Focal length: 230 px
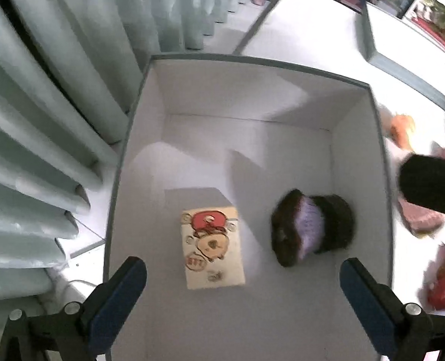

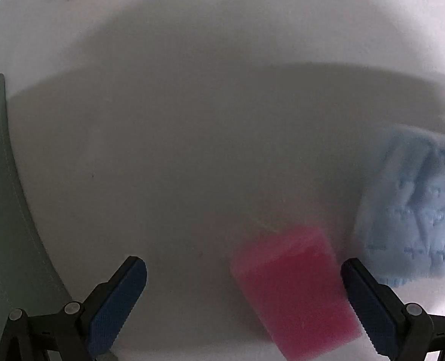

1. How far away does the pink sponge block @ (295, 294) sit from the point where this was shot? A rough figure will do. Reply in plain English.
The pink sponge block @ (295, 294) sits about 91 mm away.
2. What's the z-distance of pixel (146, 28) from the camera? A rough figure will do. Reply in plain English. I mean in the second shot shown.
Roughly 120 mm.
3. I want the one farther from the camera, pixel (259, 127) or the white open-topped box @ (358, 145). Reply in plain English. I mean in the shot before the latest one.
It would be pixel (259, 127).
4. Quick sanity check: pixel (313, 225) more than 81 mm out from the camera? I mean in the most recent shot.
yes
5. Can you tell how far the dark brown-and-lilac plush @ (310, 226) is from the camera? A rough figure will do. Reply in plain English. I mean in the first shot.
About 181 mm from the camera.
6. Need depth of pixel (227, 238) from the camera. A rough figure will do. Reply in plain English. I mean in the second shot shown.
117 mm, roughly.
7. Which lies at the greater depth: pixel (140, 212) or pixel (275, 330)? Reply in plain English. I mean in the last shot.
I think pixel (140, 212).
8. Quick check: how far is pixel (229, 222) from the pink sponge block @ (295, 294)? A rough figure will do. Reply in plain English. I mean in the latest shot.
The distance is about 48 mm.
